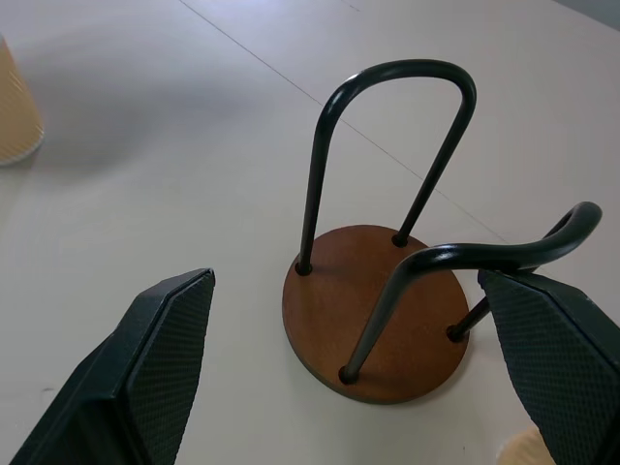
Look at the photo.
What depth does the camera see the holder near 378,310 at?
Looks like 12.8 cm.
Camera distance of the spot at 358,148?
Looks like 29.9 cm.
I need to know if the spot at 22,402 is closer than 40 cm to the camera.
yes
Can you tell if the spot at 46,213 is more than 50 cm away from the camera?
no
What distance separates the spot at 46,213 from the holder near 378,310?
Estimated: 22.2 cm.
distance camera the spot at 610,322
Approximately 6.7 cm.
